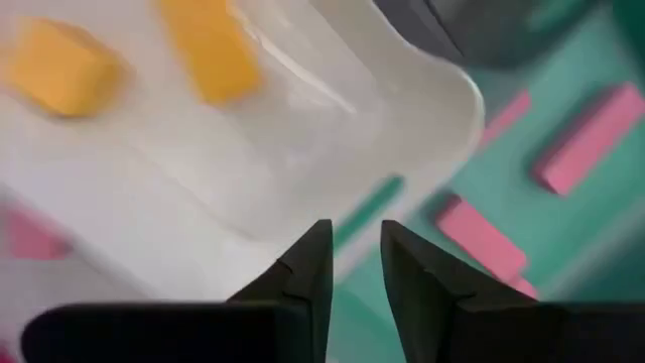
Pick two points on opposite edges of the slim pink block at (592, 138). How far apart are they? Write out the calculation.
Actual size ≈ 2.7 cm
Endpoints: (576, 123), (607, 152)
Apparent size = √((607 − 576)² + (152 − 123)²) = 42 px
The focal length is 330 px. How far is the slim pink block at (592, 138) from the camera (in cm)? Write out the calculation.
Distance from the camera = focal length × actual size ÷ apparent size = 330 × 2.7 ÷ 42 = 21.2 cm
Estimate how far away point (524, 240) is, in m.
0.235
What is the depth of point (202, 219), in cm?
19.5
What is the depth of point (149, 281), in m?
0.202
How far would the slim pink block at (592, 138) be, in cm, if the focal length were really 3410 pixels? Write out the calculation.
Distance from the camera = focal length × actual size ÷ apparent size = 3410 × 2.7 ÷ 42 = 219.2 cm
